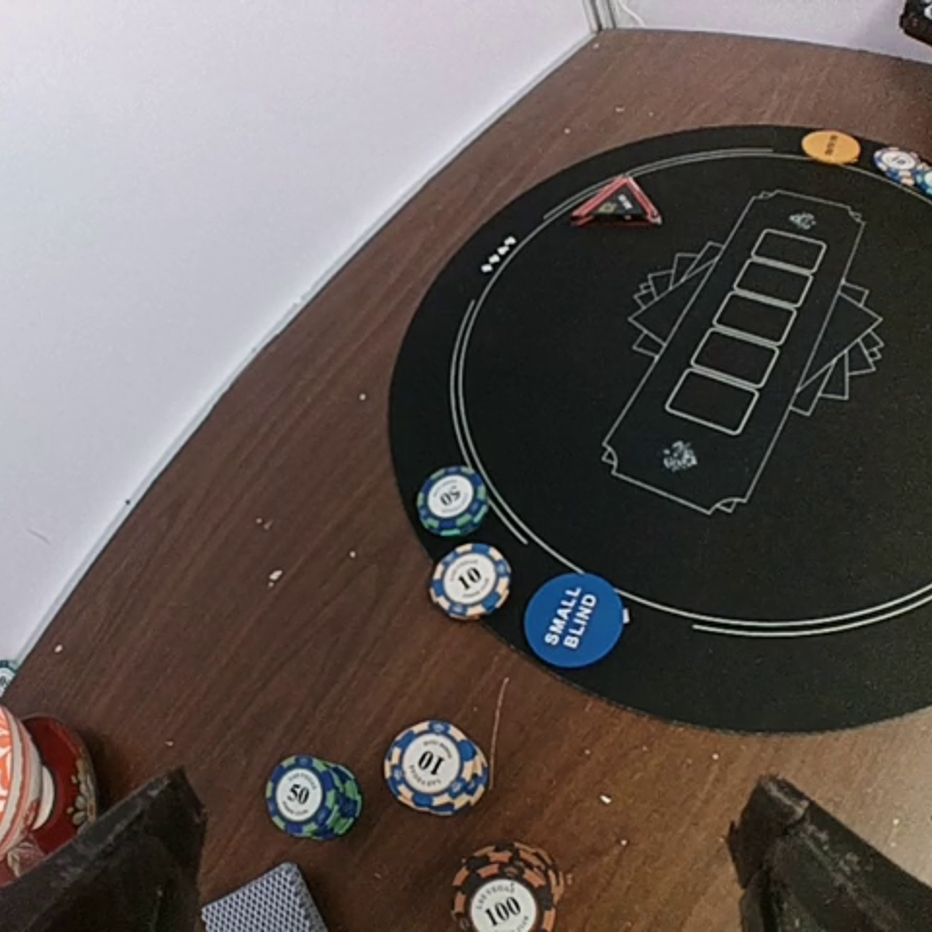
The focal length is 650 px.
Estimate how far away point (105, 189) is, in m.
0.40
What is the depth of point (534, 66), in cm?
66.2
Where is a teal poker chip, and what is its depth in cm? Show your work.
Pixel: (453, 499)
Opposite edges: (416, 501), (488, 501)
Size in pixels = 488 - 416 = 72 px
True size ~ 4.2 cm
Depth = focal length * true size / size in pixels = 650 * 4.2 / 72 = 37.9 cm
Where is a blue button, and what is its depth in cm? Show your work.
Pixel: (573, 616)
Opposite edges: (539, 655), (609, 585)
Size in pixels = sqrt((609 - 539)**2 + (655 - 585)**2) = 99 px
True size ~ 4.8 cm
Depth = focal length * true size / size in pixels = 650 * 4.8 / 99 = 31.5 cm
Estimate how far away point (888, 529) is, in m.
0.27
